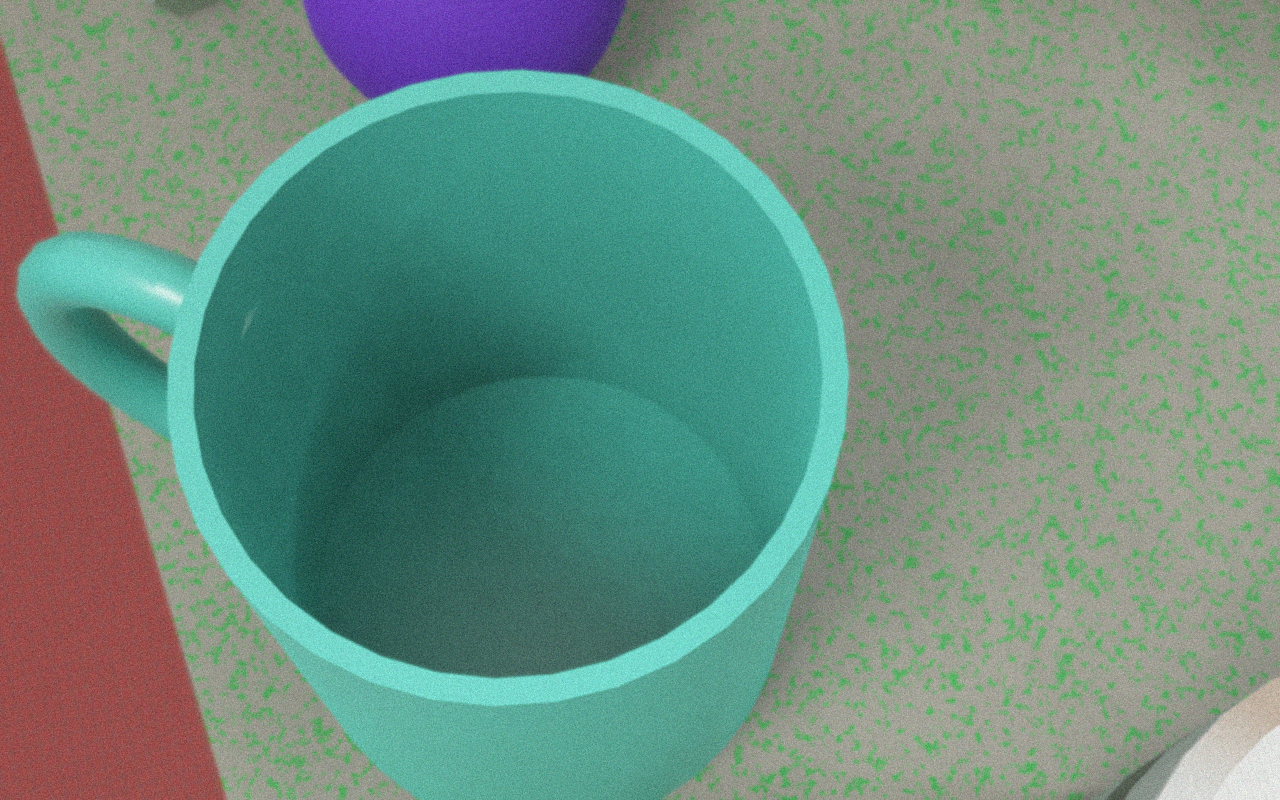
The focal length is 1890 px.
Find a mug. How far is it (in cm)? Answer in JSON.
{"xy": [493, 423], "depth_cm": 31.9}
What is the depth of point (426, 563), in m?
0.310
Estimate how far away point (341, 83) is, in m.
0.346
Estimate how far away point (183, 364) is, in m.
0.218
